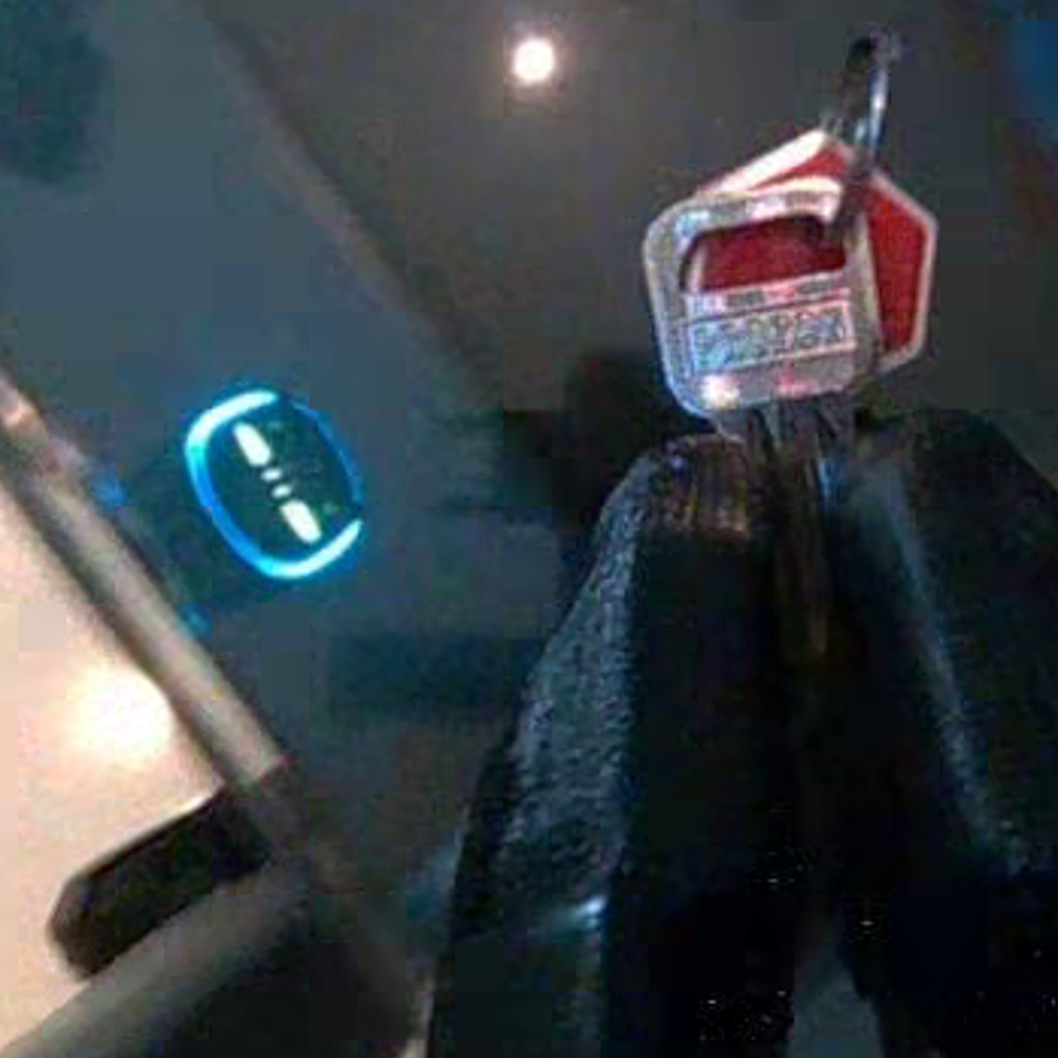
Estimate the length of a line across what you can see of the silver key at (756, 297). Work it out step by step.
Physical size ≈ 1.8 cm
Edges: (656, 317), (871, 276)
Size in pixels = sqrt((871 - 656)^2 + (317 - 276)^2) = 219 px
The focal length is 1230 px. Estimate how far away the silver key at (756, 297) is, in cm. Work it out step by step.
Distance from the camera = focal length * physical size / size in pixels = 1230 * 1.8 / 219 = 10.1 cm
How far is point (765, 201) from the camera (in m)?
0.102
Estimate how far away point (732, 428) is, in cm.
9.9
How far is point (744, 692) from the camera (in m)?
0.067
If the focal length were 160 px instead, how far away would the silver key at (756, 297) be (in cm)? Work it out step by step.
Distance from the camera = focal length * physical size / size in pixels = 160 * 1.8 / 219 = 1.3 cm
